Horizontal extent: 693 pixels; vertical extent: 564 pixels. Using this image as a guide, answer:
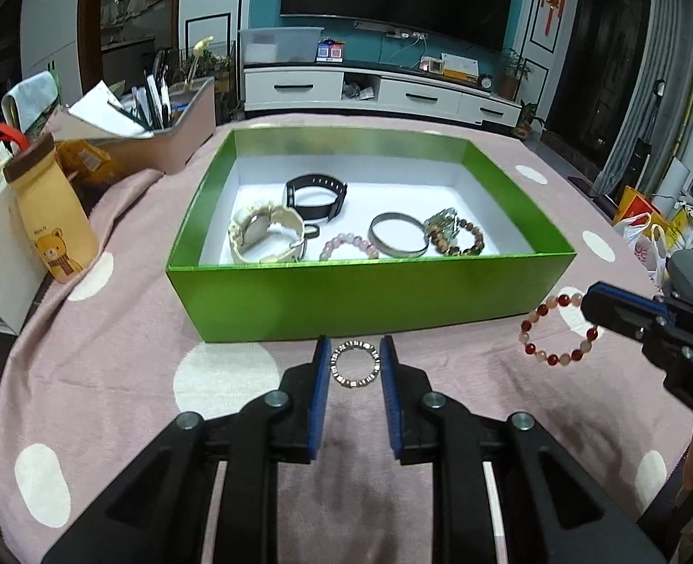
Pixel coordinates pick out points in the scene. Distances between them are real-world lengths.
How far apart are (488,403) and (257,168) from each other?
0.313 m

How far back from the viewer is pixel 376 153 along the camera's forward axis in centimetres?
30.5

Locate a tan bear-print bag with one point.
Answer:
(54,224)

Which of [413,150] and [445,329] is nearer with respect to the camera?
[445,329]

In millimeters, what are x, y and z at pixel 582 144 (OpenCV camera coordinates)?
(2219, -1264, 1856)

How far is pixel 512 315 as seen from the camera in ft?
0.724

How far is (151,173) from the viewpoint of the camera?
0.977 ft

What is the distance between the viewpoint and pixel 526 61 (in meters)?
1.597

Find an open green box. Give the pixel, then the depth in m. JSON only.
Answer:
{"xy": [367, 295], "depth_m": 0.165}

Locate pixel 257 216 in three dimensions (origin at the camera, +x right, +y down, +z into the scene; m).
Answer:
(-0.071, -0.052, 0.223)

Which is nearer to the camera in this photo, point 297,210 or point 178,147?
point 297,210

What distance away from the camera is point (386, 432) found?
0.518 feet

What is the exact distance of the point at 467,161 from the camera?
1.016 ft

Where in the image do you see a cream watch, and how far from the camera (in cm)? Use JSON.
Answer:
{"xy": [263, 233], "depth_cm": 24.7}

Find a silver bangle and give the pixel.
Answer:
(398, 240)

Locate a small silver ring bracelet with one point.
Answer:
(353, 346)

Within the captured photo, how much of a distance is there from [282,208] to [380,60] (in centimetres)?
206.9

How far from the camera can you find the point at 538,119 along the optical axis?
1964 millimetres

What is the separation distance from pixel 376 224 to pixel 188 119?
30.4cm

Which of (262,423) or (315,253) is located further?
(315,253)

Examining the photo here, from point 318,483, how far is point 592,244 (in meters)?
0.454

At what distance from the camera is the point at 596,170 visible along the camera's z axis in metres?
1.666

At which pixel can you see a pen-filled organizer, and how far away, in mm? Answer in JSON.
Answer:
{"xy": [162, 123], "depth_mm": 299}
